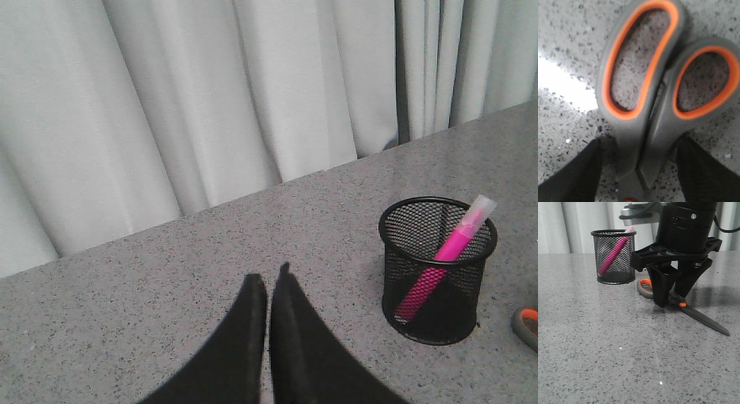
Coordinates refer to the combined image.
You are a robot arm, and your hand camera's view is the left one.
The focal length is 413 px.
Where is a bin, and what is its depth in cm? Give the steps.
Location: (401, 283)
Endpoints: (436, 196), (441, 345)
Span in the image = √((441 - 436)² + (345 - 196)²) = 149 px
Actual span ≈ 12.6 cm
Depth = focal length × actual span / span in the image = 413 × 12.6 / 149 = 34.9 cm
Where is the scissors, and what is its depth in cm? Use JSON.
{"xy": [526, 322], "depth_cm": 35.5}
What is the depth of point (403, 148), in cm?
65.5
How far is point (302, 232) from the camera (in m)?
0.508
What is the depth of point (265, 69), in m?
0.533
